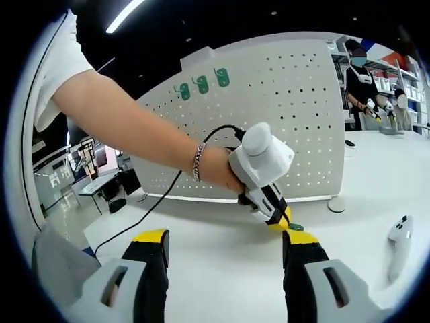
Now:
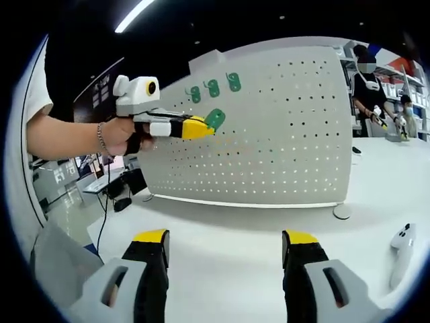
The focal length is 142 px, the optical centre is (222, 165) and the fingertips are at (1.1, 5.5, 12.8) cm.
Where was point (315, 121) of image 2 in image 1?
[306, 114]
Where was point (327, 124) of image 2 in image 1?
[318, 116]
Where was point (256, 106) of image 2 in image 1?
[246, 101]
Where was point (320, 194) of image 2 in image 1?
[313, 188]
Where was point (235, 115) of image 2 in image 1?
[224, 110]
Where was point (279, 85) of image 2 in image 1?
[269, 78]
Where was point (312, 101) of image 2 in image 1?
[303, 94]
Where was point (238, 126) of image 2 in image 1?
[227, 121]
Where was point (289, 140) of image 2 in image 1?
[280, 134]
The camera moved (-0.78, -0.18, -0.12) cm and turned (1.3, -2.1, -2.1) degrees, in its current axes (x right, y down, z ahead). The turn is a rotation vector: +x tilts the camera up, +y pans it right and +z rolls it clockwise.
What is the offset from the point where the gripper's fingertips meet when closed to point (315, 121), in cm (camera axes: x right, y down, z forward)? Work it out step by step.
Match in image 1: (306, 114)
Lens distortion: too large to triangulate
Depth by eye ≈ 23.2 cm
Right of the camera ≈ 18.7 cm
Down from the camera ≈ -8.8 cm
Offset = (right, down, depth) - fingertips = (18.7, -8.8, 23.2) - (1.1, 5.5, 12.8) = (17.6, -14.3, 10.4) cm
Between the fingers? no
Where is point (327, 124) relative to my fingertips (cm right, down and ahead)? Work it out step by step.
Match in image 1: (318, 116)
Lens distortion: too large to triangulate
Depth by eye ≈ 22.2 cm
Right of the camera ≈ 21.3 cm
Down from the camera ≈ -8.3 cm
Offset = (right, down, depth) - fingertips = (21.3, -8.3, 22.2) - (1.1, 5.5, 12.8) = (20.2, -13.8, 9.4) cm
Between the fingers? no
